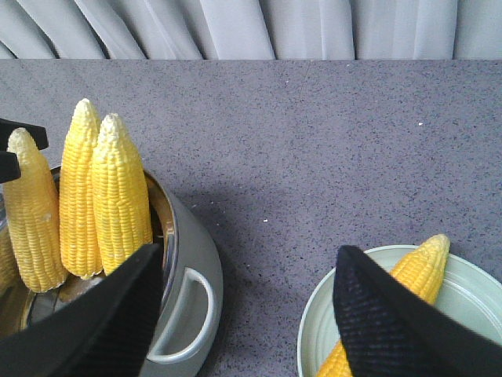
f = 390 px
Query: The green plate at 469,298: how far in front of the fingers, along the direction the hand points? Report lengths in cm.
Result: Roughly 18.2 cm.
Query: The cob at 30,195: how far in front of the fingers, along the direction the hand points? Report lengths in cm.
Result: Roughly 23.0 cm.
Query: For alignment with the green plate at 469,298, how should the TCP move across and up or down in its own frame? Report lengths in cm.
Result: Right by 19.6 cm and down by 15.4 cm.
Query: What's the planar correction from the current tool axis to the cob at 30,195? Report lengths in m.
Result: Left by 0.199 m and down by 0.074 m.
